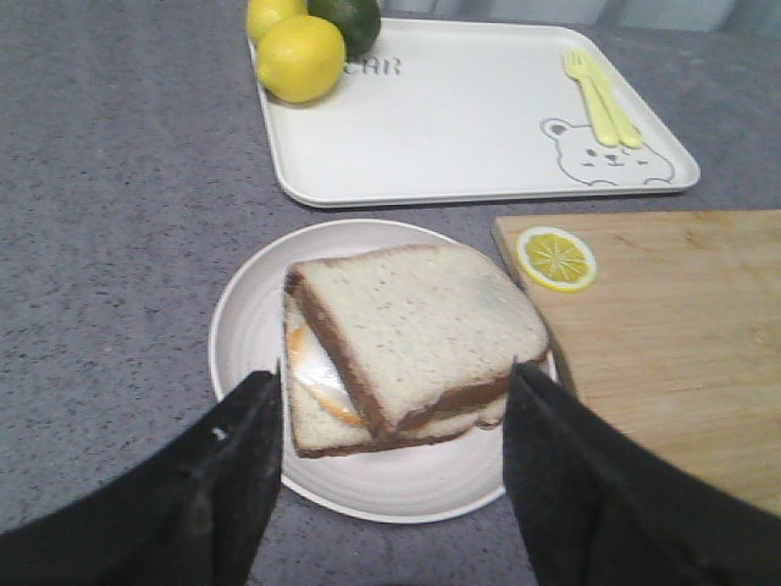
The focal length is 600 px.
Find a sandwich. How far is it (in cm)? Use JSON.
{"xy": [405, 336], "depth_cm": 31.6}
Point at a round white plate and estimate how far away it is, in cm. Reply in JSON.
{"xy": [443, 481], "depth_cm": 31.9}
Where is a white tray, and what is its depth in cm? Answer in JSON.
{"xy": [457, 110], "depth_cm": 55.4}
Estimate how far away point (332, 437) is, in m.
0.31
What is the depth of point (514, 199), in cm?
48.7
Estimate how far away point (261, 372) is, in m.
0.11
